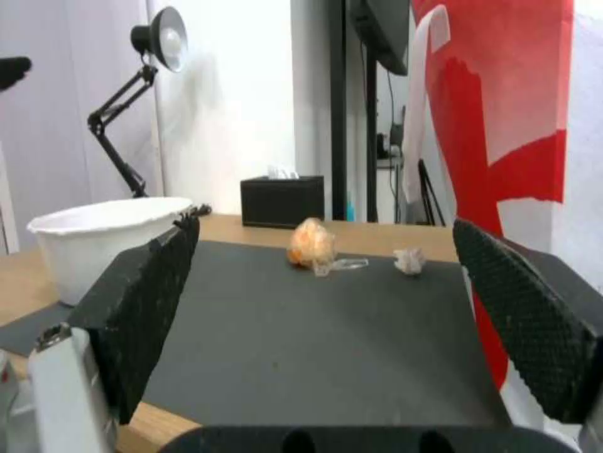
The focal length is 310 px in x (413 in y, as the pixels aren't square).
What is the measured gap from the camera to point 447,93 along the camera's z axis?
0.847 ft

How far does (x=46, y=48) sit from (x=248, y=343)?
4.278 feet

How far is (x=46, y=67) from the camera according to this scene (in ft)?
3.629

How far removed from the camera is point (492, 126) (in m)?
0.211

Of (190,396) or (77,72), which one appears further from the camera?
(77,72)

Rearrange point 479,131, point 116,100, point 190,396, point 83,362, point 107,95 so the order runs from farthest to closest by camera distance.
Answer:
point 107,95, point 116,100, point 190,396, point 479,131, point 83,362

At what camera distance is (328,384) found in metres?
0.274

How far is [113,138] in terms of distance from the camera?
113.8 centimetres

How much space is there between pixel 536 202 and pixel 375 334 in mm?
196

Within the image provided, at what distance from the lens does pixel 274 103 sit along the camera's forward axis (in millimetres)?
899

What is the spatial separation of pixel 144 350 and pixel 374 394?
22.2cm

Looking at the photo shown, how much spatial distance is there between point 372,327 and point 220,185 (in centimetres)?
78.1

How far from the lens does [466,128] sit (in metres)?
0.238

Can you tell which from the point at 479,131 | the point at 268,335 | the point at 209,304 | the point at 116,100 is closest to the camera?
the point at 479,131

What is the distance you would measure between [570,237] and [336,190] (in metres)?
0.833

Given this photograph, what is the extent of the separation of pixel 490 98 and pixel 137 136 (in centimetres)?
115.3

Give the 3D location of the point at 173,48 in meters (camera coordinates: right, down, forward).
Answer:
(-0.361, -0.363, 0.842)

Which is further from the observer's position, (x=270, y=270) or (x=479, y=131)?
(x=270, y=270)

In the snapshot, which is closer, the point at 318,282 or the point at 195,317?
the point at 195,317

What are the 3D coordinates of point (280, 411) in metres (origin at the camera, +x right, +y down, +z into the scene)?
(-0.019, 0.115, 0.248)

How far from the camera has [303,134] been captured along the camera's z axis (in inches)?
37.05

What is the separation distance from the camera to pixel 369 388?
10.47 inches

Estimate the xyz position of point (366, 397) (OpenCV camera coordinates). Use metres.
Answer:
(0.053, 0.110, 0.257)
